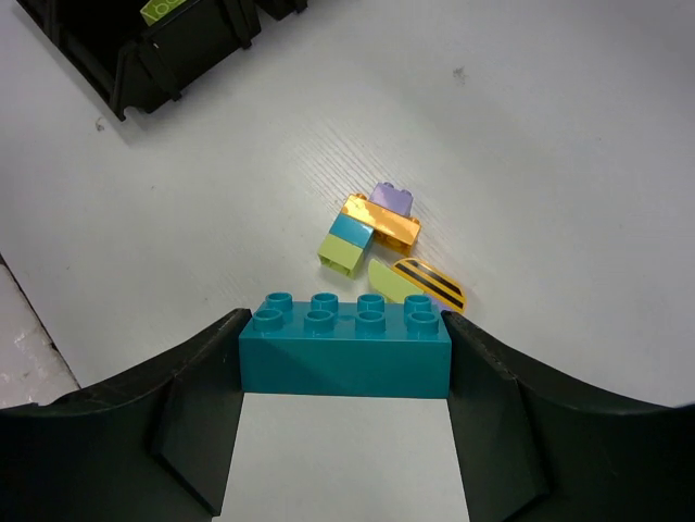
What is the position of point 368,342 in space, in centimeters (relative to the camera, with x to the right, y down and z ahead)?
(0.7, 2.4, 12.3)

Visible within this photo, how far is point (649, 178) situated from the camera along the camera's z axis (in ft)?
1.201

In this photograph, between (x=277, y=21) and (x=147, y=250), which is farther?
(x=277, y=21)

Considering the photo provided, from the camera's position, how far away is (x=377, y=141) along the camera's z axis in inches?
15.49

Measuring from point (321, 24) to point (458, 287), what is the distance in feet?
1.016

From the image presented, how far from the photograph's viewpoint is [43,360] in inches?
13.85

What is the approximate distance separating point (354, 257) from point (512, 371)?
0.243m

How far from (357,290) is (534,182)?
182mm

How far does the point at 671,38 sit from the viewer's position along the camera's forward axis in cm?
40.7

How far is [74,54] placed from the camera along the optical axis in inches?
15.86

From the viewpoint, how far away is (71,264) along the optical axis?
37.6cm

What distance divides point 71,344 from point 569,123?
47.7 cm

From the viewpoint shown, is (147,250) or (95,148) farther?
(95,148)

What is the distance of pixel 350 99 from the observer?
409 mm

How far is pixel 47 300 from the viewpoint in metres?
0.367

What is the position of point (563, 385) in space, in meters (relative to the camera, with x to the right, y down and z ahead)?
(0.041, 0.024, 0.080)

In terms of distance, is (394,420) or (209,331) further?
(394,420)

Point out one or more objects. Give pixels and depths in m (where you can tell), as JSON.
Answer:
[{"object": "lime brick", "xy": [163, 10]}, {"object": "striped orange cap", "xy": [418, 283], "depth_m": 0.320}]
